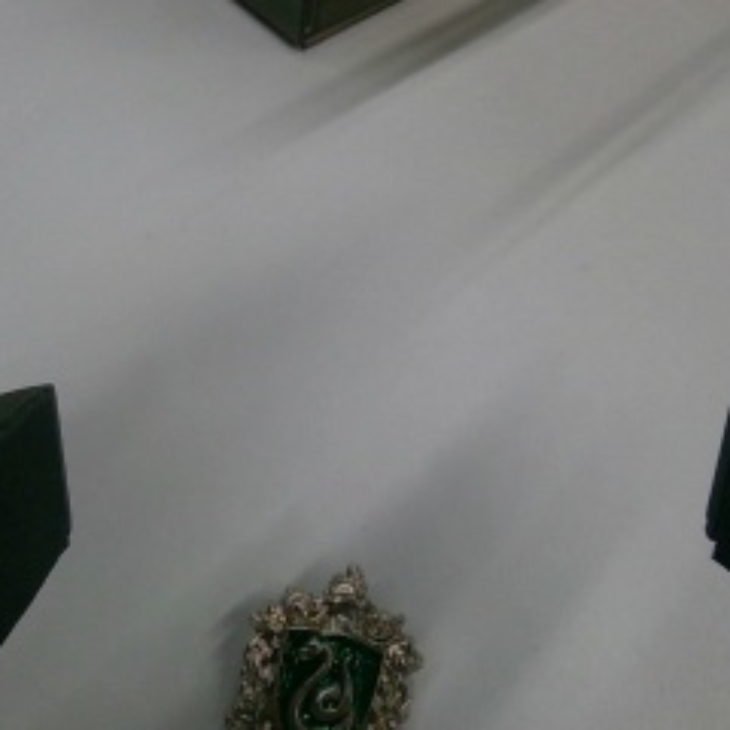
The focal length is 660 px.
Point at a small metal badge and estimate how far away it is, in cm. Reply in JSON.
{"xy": [330, 655], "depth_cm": 12.7}
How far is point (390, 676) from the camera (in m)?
0.128
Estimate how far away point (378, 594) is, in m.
0.147
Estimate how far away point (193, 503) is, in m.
0.151
